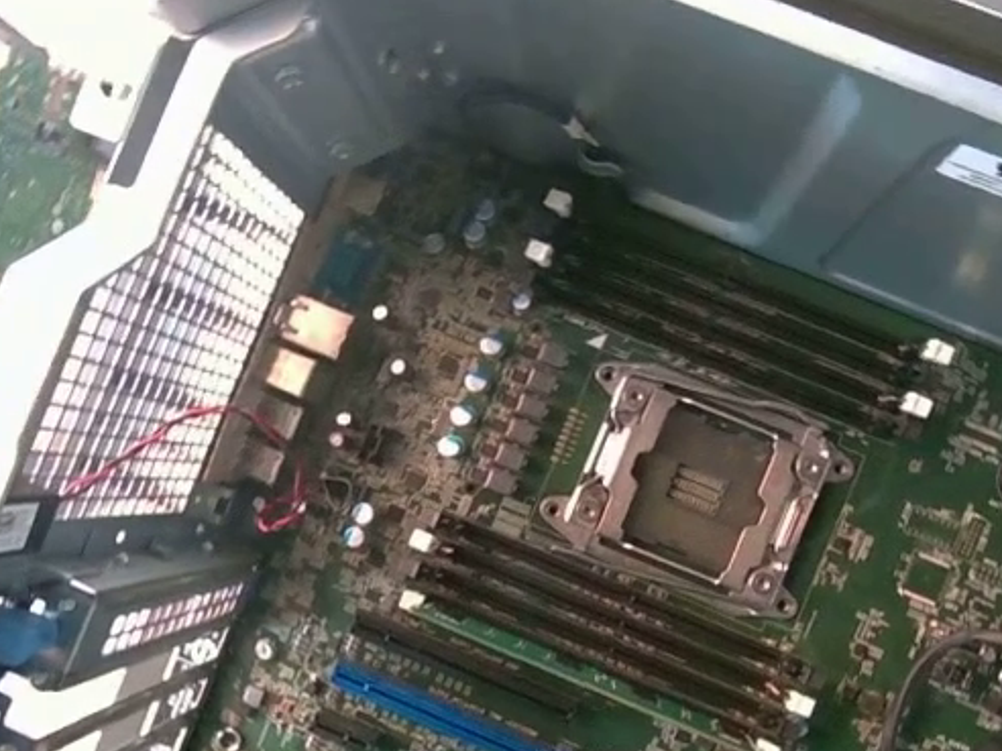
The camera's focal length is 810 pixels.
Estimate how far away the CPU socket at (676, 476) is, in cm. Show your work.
True size ~ 8.3 cm
Endpoints: (595, 445), (804, 525)
Size in pixels = sqrt((804 - 595)**2 + (525 - 445)**2) = 224 px
Depth = focal length * true size / size in pixels = 810 * 8.3 / 224 = 30.0 cm
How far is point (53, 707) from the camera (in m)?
0.21
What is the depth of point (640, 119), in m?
0.25
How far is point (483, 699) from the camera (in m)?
0.31
